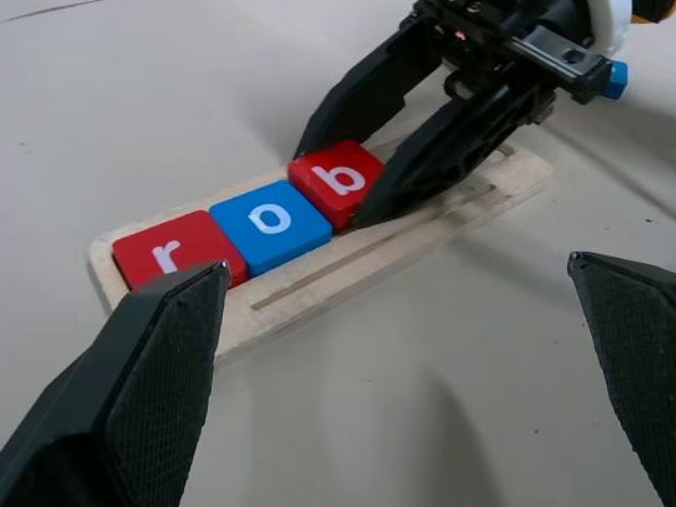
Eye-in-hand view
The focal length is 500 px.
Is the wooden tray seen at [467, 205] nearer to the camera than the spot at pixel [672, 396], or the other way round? the spot at pixel [672, 396]
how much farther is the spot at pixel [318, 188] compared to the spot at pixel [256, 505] 6.2 cm
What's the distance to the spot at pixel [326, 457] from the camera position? 12.5 cm
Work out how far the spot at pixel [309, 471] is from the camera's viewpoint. 12.2 cm
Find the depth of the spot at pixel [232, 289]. 15.4 cm
